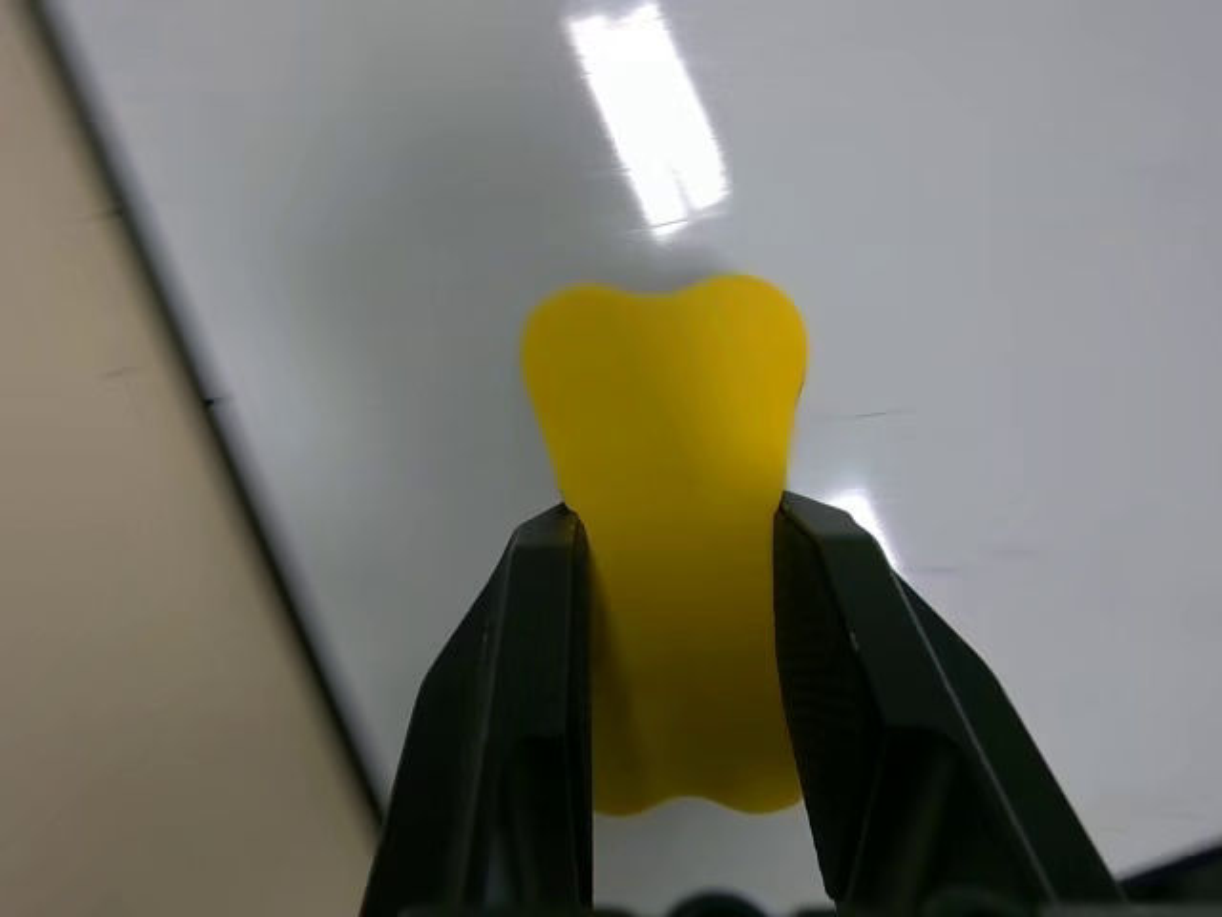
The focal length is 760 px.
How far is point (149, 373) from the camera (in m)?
0.110
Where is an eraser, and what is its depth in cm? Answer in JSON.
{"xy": [661, 438], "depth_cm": 8.8}
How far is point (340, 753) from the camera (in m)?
0.114
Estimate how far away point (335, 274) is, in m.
0.111
